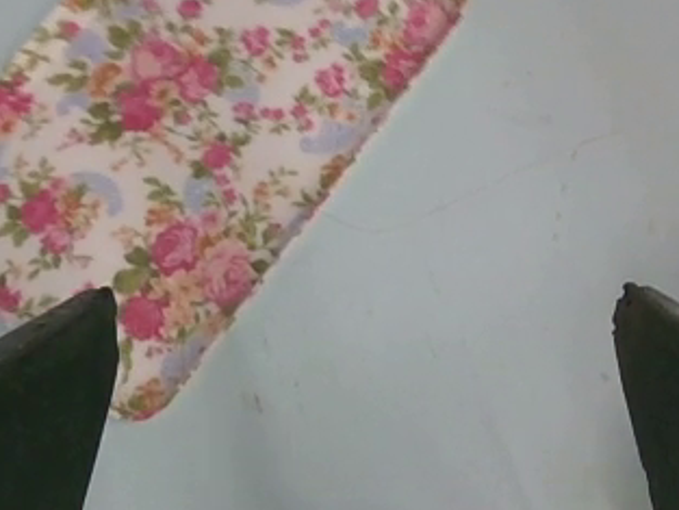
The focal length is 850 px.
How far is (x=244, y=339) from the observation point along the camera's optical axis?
17.39 inches

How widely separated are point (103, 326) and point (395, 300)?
293 mm

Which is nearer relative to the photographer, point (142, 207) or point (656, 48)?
point (656, 48)

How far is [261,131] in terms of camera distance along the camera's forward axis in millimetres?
470

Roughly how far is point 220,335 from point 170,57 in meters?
0.169

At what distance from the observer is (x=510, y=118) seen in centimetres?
44.4

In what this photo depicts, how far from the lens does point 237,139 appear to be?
471 mm

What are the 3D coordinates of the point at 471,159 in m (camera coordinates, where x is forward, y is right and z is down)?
(0.442, 0.070, -0.050)

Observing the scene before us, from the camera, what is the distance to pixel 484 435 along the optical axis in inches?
15.92

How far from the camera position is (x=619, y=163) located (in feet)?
1.395

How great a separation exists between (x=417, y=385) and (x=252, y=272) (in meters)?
0.105

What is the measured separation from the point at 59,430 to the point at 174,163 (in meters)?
0.360

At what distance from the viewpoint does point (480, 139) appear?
44.4 cm

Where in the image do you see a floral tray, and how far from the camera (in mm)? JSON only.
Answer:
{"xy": [185, 94], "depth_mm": 485}

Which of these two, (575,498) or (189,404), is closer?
(575,498)

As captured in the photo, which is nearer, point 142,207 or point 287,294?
point 287,294

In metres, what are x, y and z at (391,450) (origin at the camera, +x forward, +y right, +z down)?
(0.412, 0.025, 0.093)

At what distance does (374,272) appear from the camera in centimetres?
43.6
